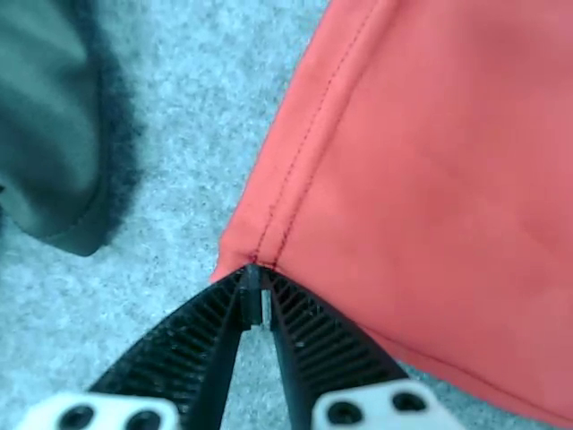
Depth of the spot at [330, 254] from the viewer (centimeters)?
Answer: 12.5 cm
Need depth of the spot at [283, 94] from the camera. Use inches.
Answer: 4.9 in
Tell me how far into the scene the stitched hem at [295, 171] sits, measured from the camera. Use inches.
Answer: 4.8 in
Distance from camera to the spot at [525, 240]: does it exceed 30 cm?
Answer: no
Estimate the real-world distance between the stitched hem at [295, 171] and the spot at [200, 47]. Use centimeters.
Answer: 4.7 cm
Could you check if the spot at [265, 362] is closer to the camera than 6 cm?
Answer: no
